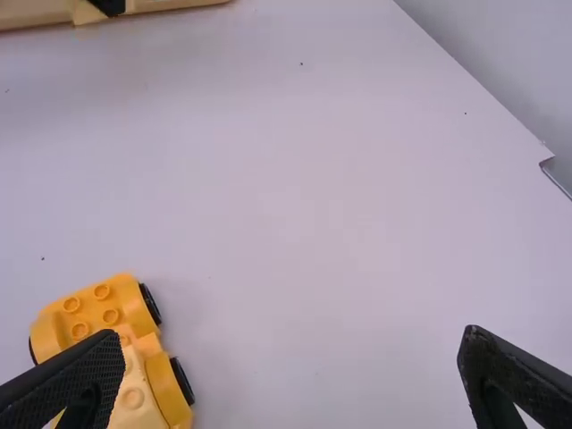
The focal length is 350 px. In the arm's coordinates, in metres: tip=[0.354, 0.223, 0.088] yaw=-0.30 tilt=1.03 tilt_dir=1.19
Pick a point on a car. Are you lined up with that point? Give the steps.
Car: at (96, 313)
Where the gripper would land if lowered straight down: (261, 397)
Gap right in the image: about -0.094 m
Gap up in the image: about 0.038 m
Image right, in the arm's axes = (cos(yaw), sin(yaw)) = (cos(-0.30), sin(-0.30)) = (0.955, -0.296)
Image up, in the arm's axes = (-sin(yaw), cos(yaw)) = (0.296, 0.955)
Move = gap right * image right + gap up * image up = -0.094 * (0.955, -0.296) + 0.038 * (0.296, 0.955) = (-0.079, 0.064) m
New position = tip + move = (0.354, 0.223) + (-0.079, 0.064) = (0.275, 0.287) m
Length of the move = sqrt((-0.079)^2 + 0.064^2) = 0.102 m
Lined up (within 0.02 m)? 0.102 >= 0.02, so no
